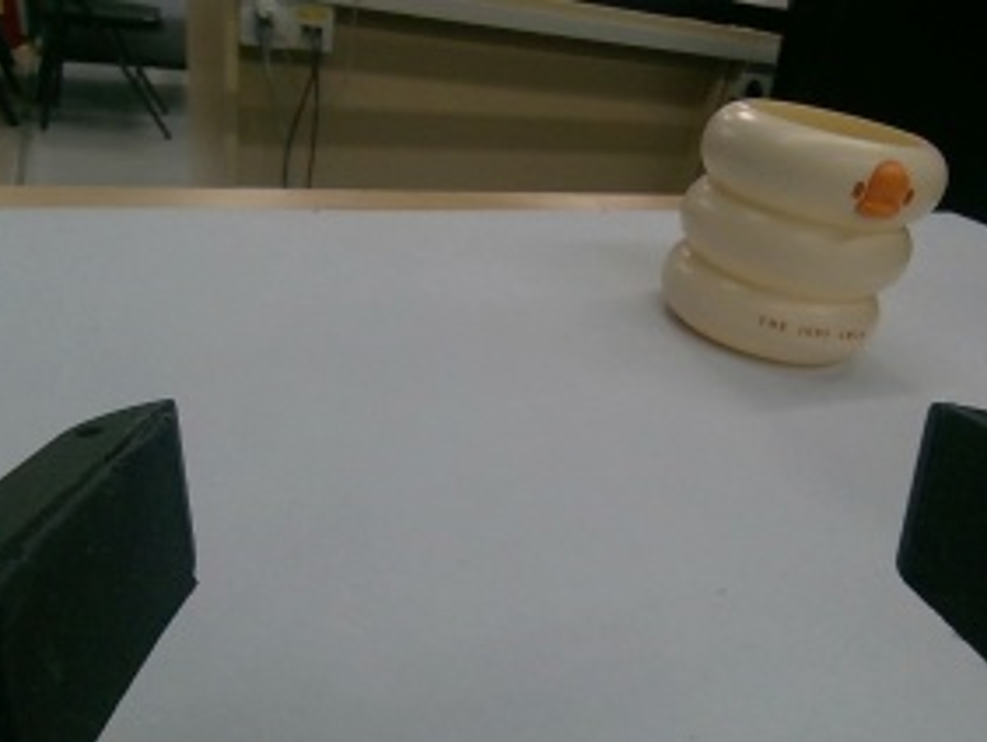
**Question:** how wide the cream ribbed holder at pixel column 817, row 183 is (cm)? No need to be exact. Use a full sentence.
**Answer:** Width-wise, the cream ribbed holder at pixel column 817, row 183 comes in at 10 centimetres.

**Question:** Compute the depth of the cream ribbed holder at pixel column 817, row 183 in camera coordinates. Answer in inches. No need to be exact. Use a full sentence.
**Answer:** Relative to the camera, the cream ribbed holder at pixel column 817, row 183 sits at a depth of 12 inches.

